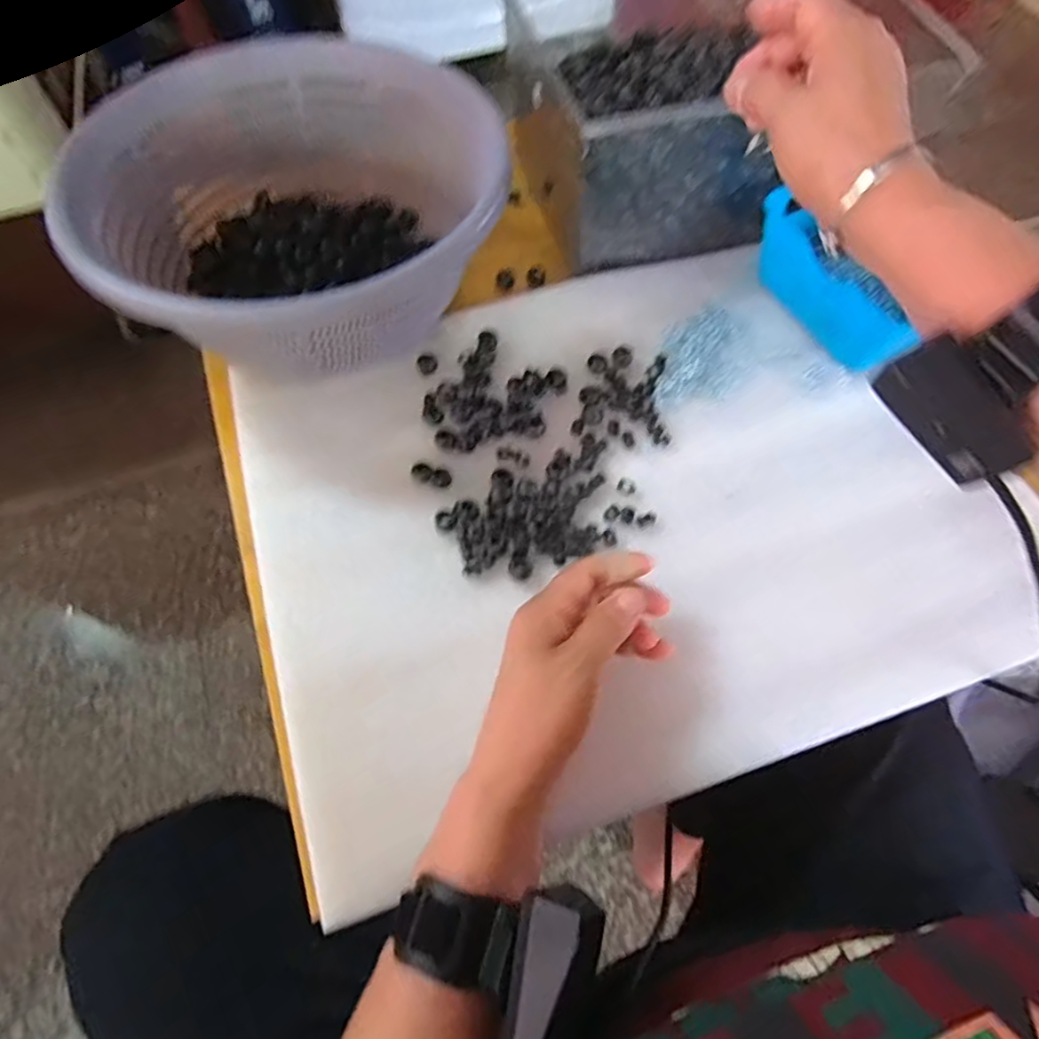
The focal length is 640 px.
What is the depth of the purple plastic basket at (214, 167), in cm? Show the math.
Endpoints: (44, 199), (506, 199)
Actual span ≈ 33.9 cm
Span in pixels = 506 - 44 = 462 px
Distance from the camera = focal length × actual span / span in pixels = 640 × 33.9 / 462 = 47.0 cm
